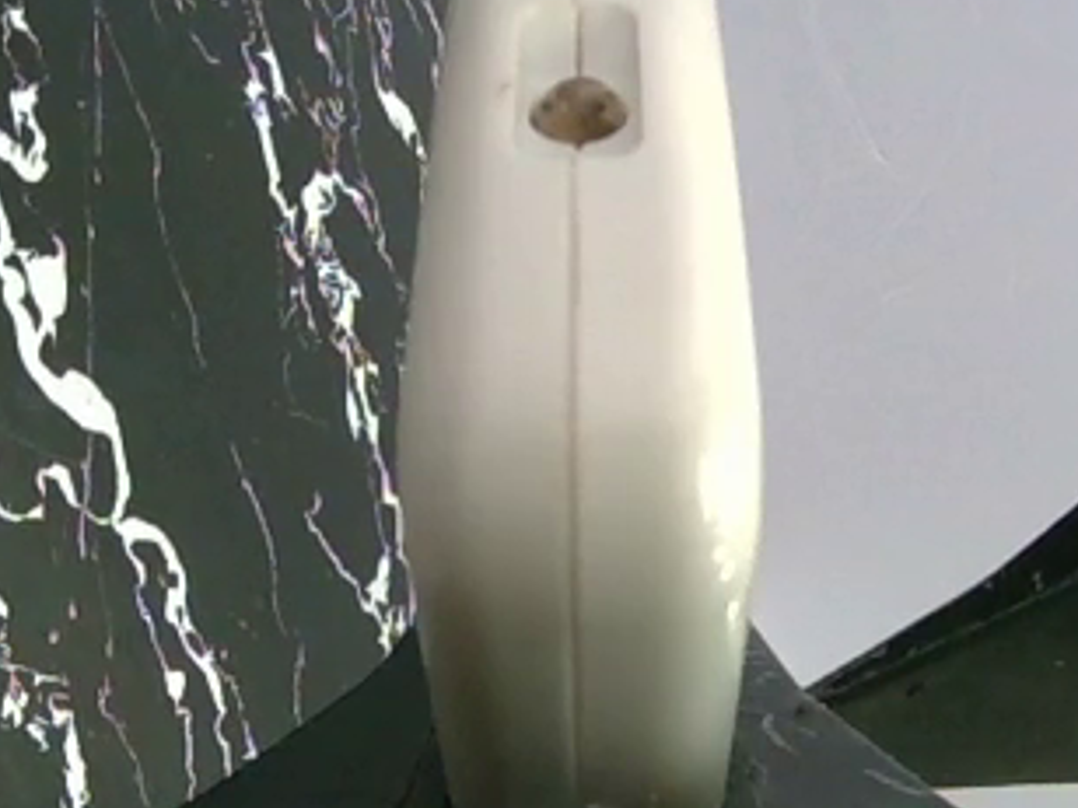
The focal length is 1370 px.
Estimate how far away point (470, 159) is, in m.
0.073
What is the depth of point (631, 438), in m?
0.061
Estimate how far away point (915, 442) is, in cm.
72.6
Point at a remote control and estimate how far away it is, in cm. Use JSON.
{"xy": [572, 386], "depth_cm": 6.2}
